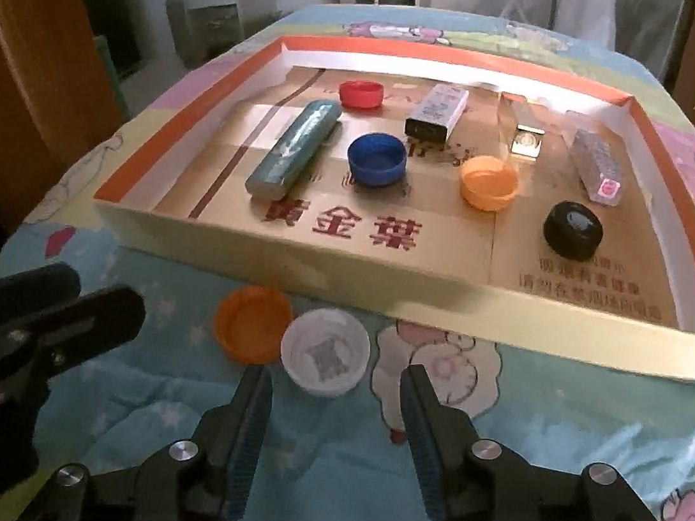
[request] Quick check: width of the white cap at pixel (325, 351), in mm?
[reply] 30 millimeters.
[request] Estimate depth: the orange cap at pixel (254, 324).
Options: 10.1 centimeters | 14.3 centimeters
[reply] 14.3 centimeters
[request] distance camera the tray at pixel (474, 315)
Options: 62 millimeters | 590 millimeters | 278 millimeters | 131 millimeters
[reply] 131 millimeters
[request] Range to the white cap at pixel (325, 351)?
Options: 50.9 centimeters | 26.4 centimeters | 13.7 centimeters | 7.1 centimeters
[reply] 13.7 centimeters
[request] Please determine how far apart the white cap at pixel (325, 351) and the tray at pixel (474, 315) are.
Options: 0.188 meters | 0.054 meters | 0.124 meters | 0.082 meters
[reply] 0.054 meters
